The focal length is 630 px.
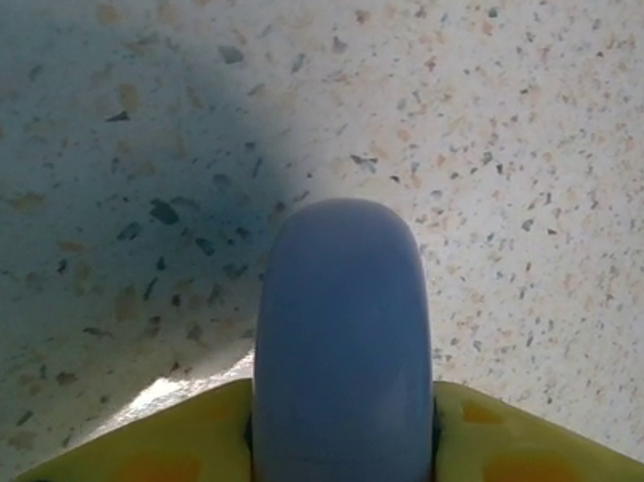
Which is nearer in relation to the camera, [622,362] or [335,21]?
[335,21]

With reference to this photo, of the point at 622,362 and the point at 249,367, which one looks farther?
the point at 622,362

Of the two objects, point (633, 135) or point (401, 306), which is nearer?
point (401, 306)

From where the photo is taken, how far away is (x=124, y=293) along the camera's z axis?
0.096 meters

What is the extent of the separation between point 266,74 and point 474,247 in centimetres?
7.0

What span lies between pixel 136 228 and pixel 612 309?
0.528 ft

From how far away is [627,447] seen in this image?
0.232m

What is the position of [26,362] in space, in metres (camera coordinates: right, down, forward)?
(-0.041, 0.017, 0.089)

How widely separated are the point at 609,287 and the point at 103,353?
0.512 feet

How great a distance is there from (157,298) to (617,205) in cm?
14.3

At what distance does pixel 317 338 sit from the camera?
0.213 feet

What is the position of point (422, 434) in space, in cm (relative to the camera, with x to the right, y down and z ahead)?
(1.1, 2.0, 6.7)

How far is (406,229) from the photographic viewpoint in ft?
0.258

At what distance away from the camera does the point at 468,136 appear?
134 mm

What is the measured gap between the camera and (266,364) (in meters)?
0.067

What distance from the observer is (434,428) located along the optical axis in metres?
0.074

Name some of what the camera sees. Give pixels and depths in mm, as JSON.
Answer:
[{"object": "round lavender charging case", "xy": [340, 367], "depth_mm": 64}]

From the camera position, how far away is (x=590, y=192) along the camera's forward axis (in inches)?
6.75
